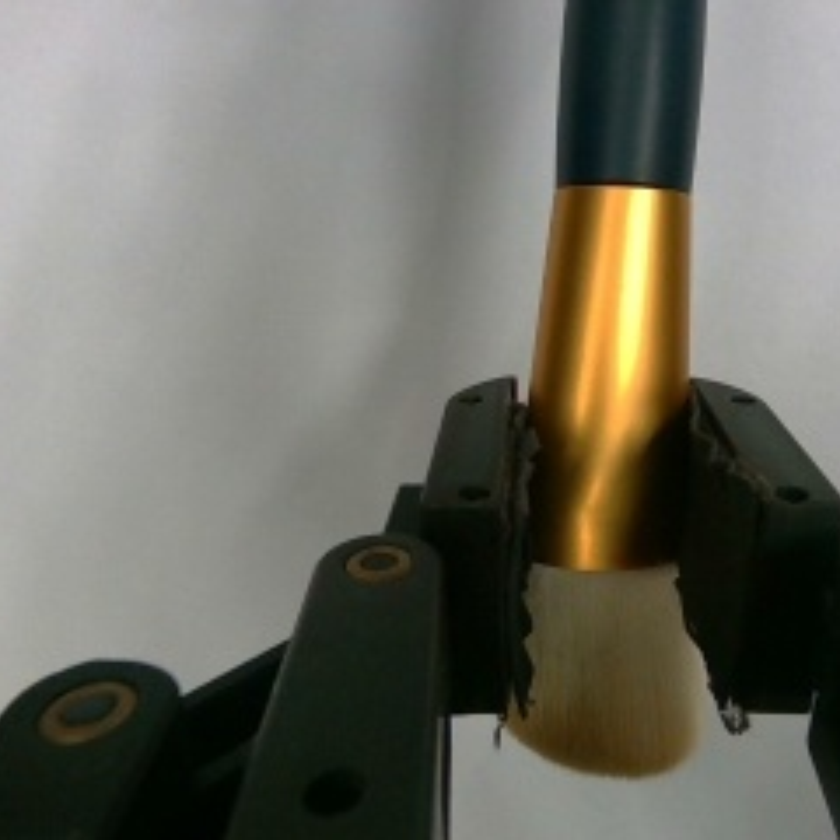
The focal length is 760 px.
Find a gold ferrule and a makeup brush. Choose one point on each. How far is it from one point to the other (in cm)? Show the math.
Gold ferrule: at (607, 386), depth ≈ 9.6 cm
Makeup brush: at (607, 722), depth ≈ 9.5 cm
Gap in the image plane ≈ 4.2 cm
Depth gap = 9.6 − 9.5 = 0.1 cm
Distance = √(gap in the image plane² + depth gap²) = √(4.2² + 0.1²) = 4.2 cm
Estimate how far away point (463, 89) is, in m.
0.150
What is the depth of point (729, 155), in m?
0.150
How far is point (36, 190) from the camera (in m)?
0.160
